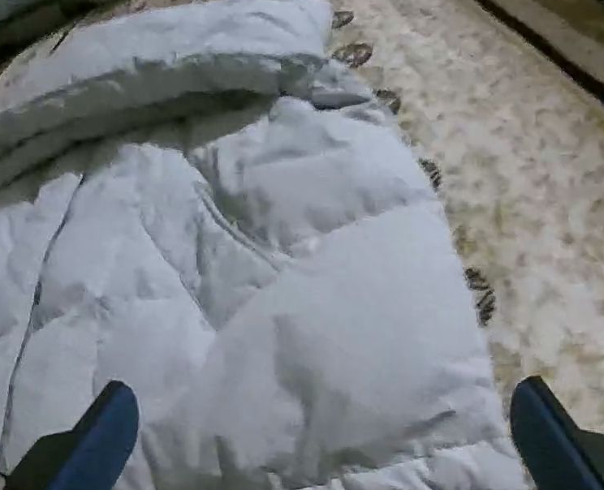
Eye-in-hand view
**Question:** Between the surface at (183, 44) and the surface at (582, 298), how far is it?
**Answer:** About 33 cm.

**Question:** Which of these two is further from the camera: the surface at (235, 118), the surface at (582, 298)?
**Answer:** The surface at (235, 118).

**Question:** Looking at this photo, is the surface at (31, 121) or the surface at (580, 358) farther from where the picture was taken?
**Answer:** The surface at (31, 121).

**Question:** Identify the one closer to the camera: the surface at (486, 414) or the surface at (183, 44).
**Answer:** The surface at (486, 414).

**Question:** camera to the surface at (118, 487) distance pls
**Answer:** About 18 cm.

